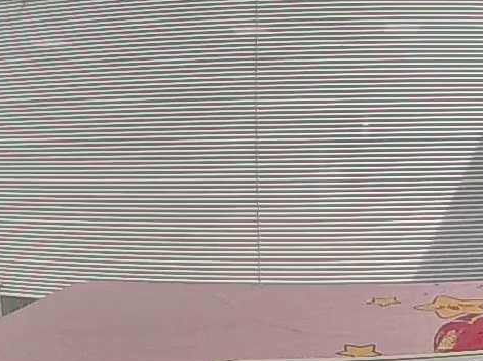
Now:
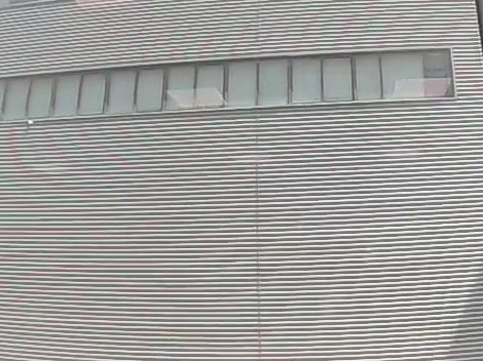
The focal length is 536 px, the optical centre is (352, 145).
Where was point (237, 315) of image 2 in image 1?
[236, 180]
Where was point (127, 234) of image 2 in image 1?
[127, 100]
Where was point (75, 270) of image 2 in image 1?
[75, 138]
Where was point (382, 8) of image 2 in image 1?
out of view
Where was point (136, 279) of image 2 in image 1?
[135, 145]
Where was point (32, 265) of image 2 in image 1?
[32, 135]
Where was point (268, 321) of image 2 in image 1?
[266, 186]
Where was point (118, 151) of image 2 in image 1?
[116, 17]
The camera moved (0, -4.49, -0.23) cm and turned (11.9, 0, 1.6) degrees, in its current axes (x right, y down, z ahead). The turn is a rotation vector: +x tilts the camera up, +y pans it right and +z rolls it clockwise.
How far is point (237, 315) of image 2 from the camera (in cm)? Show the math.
Match in image 1: (236, 180)
Lens distortion: too large to triangulate
Depth ≈ 103.5 cm
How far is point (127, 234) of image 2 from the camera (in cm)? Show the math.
Match in image 1: (127, 100)
Lens distortion: too large to triangulate
Depth ≈ 108.2 cm
